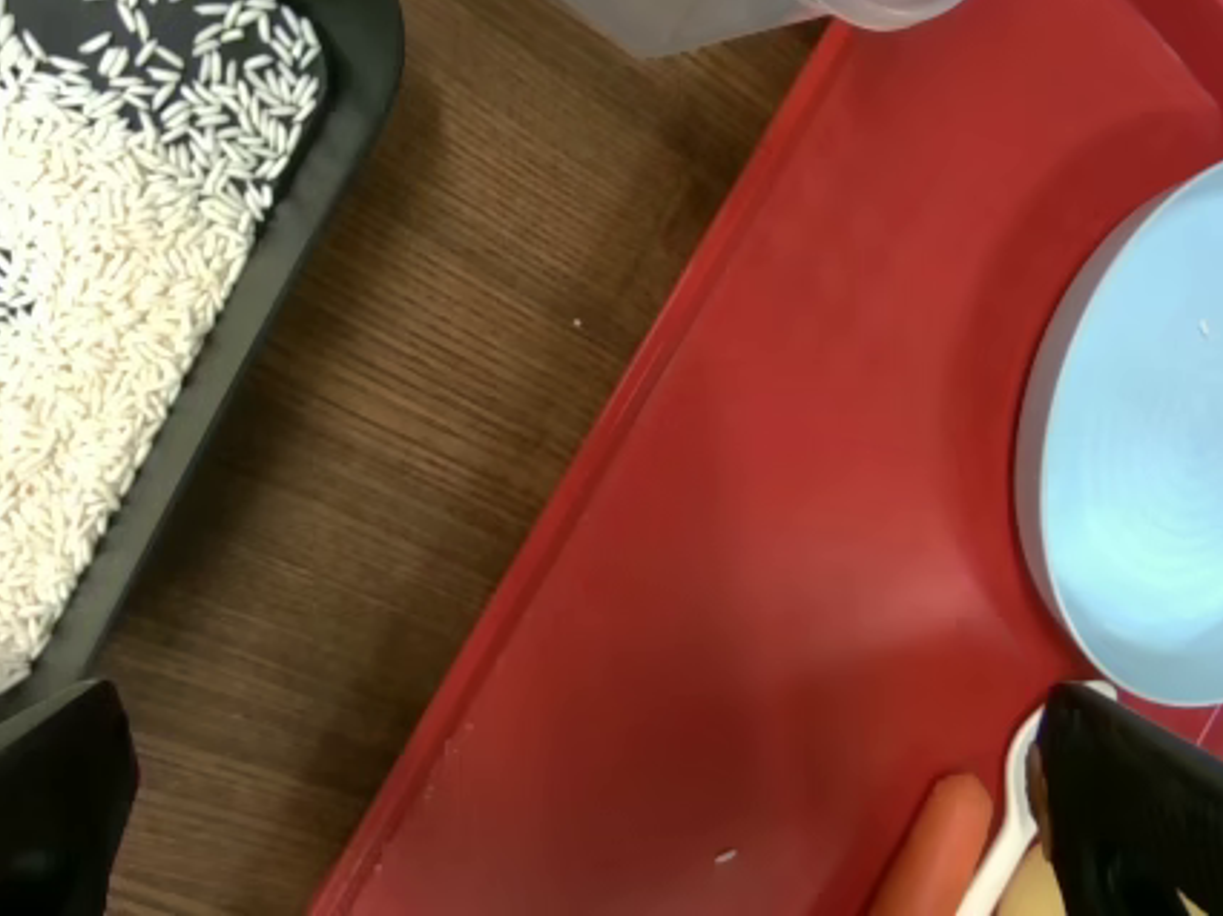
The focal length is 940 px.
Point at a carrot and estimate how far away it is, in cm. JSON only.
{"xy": [943, 848], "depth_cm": 28.7}
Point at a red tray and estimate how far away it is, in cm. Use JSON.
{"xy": [765, 647], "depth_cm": 27.0}
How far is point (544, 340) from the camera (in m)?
0.235
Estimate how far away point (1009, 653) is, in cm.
30.5
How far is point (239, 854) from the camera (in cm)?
22.8
